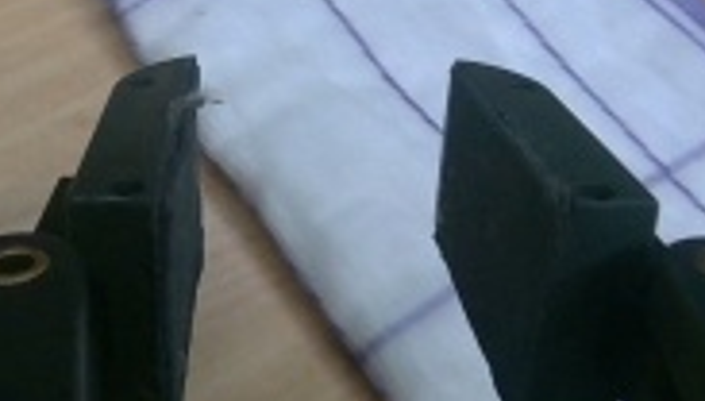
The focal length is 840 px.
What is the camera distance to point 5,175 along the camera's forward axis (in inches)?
6.11

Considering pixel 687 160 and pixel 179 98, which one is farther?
pixel 687 160

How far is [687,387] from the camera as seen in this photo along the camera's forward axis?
0.068 metres

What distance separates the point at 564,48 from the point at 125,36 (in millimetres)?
107

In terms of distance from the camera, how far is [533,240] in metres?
0.082

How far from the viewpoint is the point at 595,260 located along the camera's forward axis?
0.258ft

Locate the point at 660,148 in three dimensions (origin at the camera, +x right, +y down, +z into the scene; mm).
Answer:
(71, -13, 205)

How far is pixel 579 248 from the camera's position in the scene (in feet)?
0.256

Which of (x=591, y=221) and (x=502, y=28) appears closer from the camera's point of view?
(x=591, y=221)

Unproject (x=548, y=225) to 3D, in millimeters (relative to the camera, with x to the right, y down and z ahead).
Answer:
(17, 2, 79)

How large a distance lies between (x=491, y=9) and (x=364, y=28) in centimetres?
3.7

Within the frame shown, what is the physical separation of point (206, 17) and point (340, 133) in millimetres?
39

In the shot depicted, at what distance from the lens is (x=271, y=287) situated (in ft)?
0.530

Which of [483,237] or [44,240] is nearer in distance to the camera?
[44,240]

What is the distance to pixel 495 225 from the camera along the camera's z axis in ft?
0.299

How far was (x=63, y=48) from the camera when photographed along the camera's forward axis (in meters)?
0.172

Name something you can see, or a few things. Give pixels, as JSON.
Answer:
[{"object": "folded cloth", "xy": [514, 55]}]

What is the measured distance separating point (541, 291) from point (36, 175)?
0.110 m
